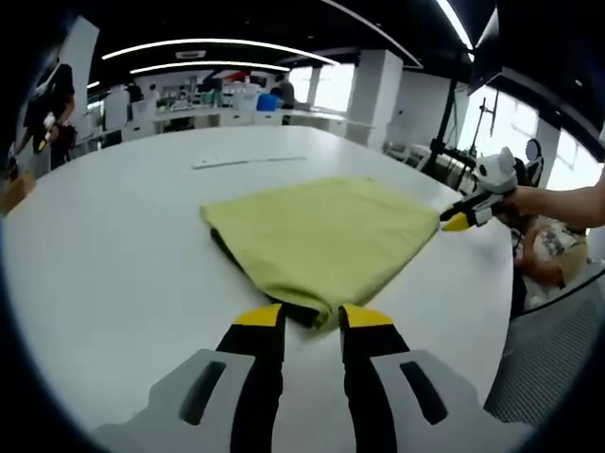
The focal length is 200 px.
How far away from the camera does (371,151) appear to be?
78.9cm

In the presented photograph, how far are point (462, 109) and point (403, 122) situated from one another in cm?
151.6

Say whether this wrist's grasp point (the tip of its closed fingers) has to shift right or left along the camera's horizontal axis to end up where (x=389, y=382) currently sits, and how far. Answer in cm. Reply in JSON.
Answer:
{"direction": "right", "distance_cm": 2.9}

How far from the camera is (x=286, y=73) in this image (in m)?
5.33

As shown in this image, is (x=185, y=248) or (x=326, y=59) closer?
(x=185, y=248)

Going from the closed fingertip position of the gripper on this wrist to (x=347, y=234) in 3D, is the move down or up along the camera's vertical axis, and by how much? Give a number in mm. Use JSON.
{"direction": "up", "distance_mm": 37}

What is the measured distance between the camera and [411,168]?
2.232 ft

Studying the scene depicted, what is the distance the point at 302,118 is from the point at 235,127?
2.49m

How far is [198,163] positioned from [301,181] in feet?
0.79

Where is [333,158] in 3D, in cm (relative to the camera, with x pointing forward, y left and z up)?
(56.6, -6.5, 19.2)

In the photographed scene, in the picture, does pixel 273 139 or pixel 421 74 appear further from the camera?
pixel 421 74

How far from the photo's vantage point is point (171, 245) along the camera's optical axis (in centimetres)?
18.3

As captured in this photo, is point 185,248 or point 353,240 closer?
point 185,248

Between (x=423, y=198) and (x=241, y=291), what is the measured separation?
1.471ft

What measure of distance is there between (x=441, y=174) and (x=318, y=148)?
5.736ft

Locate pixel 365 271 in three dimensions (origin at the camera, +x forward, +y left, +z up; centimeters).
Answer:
(20.0, -5.7, -5.0)

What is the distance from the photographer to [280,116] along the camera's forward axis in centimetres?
223.2

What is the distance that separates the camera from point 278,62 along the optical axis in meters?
4.93

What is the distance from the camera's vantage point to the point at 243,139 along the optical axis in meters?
0.63

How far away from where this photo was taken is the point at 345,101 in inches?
171.78

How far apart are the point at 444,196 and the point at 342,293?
50.3cm

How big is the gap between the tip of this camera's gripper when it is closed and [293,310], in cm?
4.1

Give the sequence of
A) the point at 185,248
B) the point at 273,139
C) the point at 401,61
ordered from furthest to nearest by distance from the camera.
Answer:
1. the point at 401,61
2. the point at 273,139
3. the point at 185,248

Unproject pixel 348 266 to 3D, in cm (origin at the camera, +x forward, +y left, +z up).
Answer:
(20.2, -3.9, -4.4)

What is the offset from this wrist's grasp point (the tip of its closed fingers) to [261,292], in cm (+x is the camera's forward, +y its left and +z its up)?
(3.9, 4.0, -0.9)

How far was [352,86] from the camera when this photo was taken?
4.02 metres

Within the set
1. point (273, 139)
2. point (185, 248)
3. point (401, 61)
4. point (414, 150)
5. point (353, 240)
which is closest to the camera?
point (185, 248)
